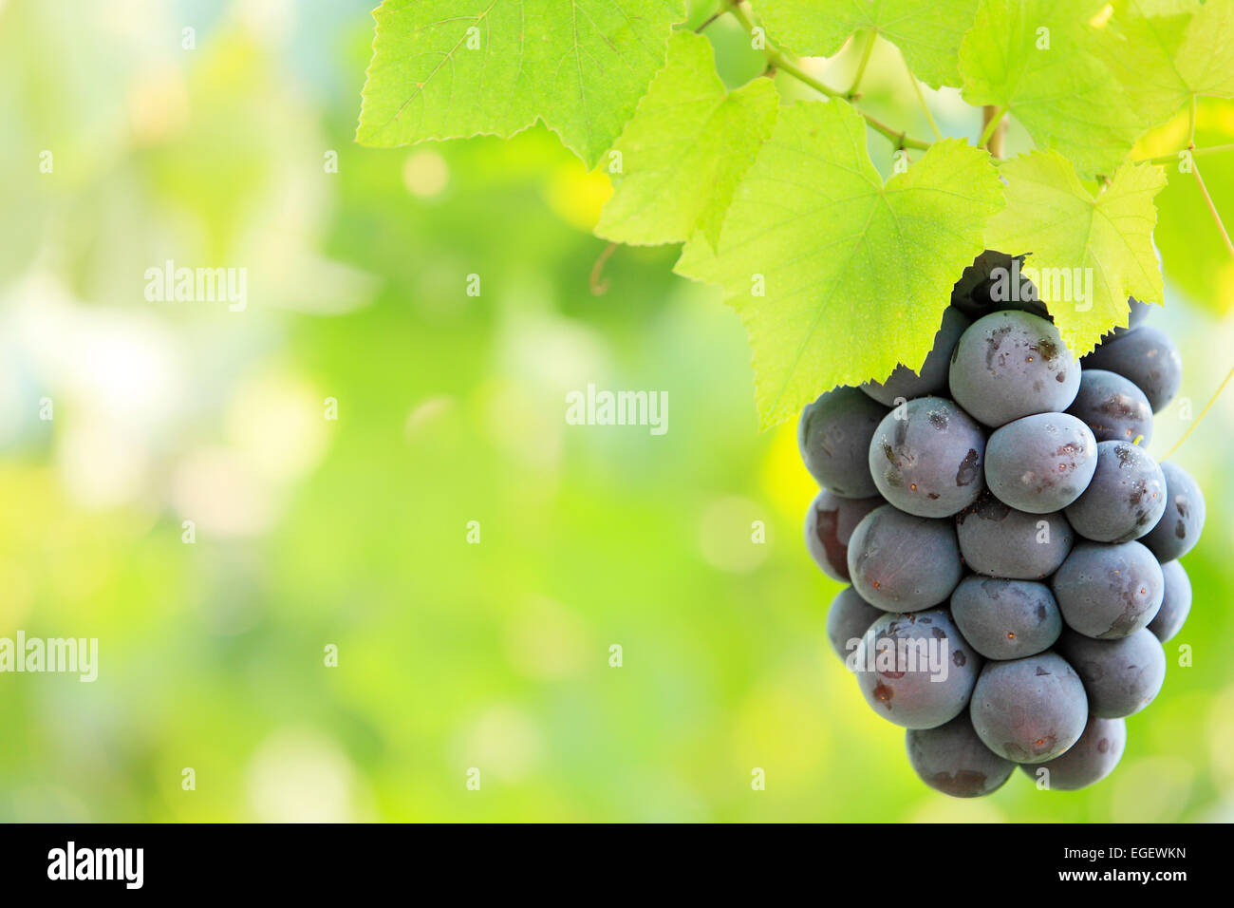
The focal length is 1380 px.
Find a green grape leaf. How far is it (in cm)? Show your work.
Position in the image: (842, 255)
Endpoints: (756, 398), (948, 139)
Size in the image = sqrt((948 - 756)**2 + (398 - 139)**2) = 322 px
True size ~ 6.3 cm
Depth = focal length * true size / size in the image = 1380 * 6.3 / 322 = 27.0 cm
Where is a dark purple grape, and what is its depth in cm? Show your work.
Position in the image: (1012, 540)
Endpoints: (955, 529), (1070, 550)
Size in the image = sqrt((1070 - 955)**2 + (550 - 529)**2) = 117 px
True size ~ 2.4 cm
Depth = focal length * true size / size in the image = 1380 * 2.4 / 117 = 28.3 cm
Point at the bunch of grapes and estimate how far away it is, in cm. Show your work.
Position in the image: (1006, 541)
Endpoints: (1002, 782), (1006, 255)
Size in the image = sqrt((1006 - 1002)**2 + (782 - 255)**2) = 527 px
True size ~ 10.9 cm
Depth = focal length * true size / size in the image = 1380 * 10.9 / 527 = 28.5 cm
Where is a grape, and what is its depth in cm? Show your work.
Position in the image: (1012, 368)
Endpoints: (950, 369), (1078, 368)
Size in the image = sqrt((1078 - 950)**2 + (369 - 368)**2) = 128 px
True size ~ 2.5 cm
Depth = focal length * true size / size in the image = 1380 * 2.5 / 128 = 27.0 cm
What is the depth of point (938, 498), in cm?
27.5
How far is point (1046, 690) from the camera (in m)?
0.283
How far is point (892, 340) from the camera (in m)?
0.268
